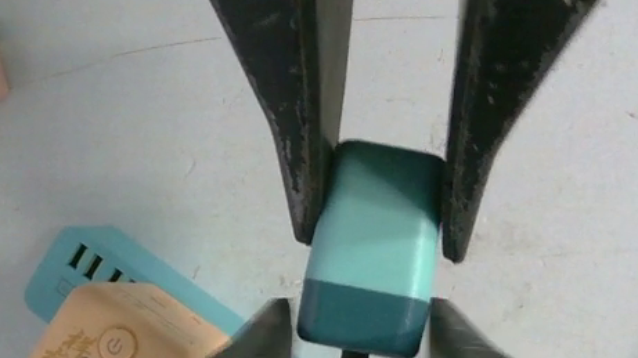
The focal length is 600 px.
To crop this photo so the teal plug block seen at [367, 290] is cut out but the teal power strip seen at [94, 256] stays in, which side should be trimmed: left or right?
right
A robot computes the horizontal offset from the teal plug block seen at [367, 290] to the teal power strip seen at [94, 256] in image pixels, with x increasing rightward. Is that offset positive or negative?
negative
If the gripper always grabs whichever remaining object is closest to the camera, would it grab the teal power strip seen at [94, 256] later than the teal plug block seen at [367, 290]?
yes
In the OpenGL convention, where the camera looks down the negative z axis, which object has the more negative z value, the teal plug block seen at [367, 290] or the teal power strip seen at [94, 256]?
the teal power strip
